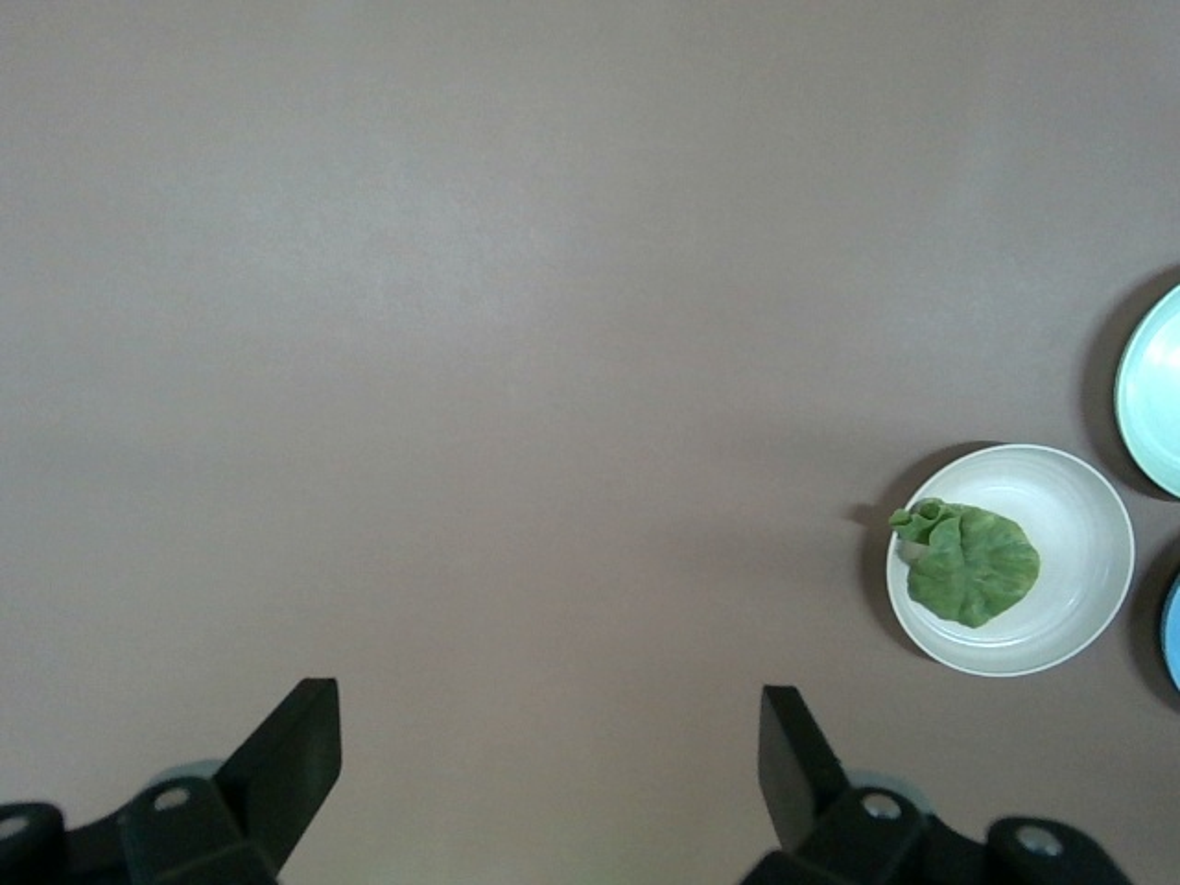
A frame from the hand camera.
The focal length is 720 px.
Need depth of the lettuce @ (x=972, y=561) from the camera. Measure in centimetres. 58.7 centimetres
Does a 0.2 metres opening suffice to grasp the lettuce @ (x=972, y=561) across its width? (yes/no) yes
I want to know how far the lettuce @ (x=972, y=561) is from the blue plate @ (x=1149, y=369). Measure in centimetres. 20.4 centimetres
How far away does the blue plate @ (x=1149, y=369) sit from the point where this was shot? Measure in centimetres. 56.4 centimetres
